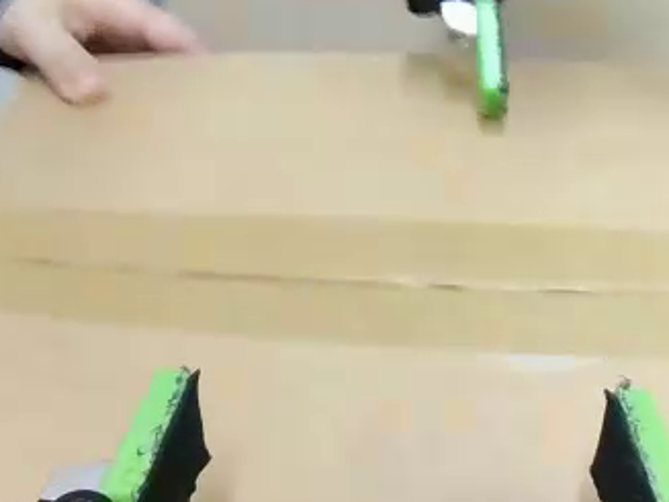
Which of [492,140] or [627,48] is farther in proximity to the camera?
[627,48]

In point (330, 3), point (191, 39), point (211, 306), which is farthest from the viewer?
point (330, 3)

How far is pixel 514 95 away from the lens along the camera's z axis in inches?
10.45

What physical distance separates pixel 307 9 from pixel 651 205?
0.373 m

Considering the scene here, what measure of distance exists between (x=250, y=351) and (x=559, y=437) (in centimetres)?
8.6

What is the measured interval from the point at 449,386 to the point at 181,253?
96mm

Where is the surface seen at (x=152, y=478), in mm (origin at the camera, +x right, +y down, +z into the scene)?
(-29, 36, 112)

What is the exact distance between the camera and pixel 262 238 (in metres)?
0.232

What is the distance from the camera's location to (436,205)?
23.2 cm

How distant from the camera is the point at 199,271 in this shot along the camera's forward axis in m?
0.226

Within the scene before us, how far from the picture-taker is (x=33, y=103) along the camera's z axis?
0.309 m

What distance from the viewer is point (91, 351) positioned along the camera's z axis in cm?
21.0

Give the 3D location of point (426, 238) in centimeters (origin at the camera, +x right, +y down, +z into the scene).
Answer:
(2.8, -0.4, 22.4)

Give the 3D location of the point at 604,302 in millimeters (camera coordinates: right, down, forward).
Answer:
(75, 15, 198)

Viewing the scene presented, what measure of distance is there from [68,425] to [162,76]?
0.543ft

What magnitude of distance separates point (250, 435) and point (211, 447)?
10mm

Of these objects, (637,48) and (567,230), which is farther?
(637,48)

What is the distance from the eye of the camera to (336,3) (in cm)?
53.2

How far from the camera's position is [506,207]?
0.227m

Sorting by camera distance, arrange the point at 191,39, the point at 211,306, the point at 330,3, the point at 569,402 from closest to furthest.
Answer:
1. the point at 569,402
2. the point at 211,306
3. the point at 191,39
4. the point at 330,3

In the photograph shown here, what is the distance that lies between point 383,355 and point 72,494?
108mm

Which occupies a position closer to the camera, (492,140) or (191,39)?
(492,140)

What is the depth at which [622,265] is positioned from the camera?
0.205 m
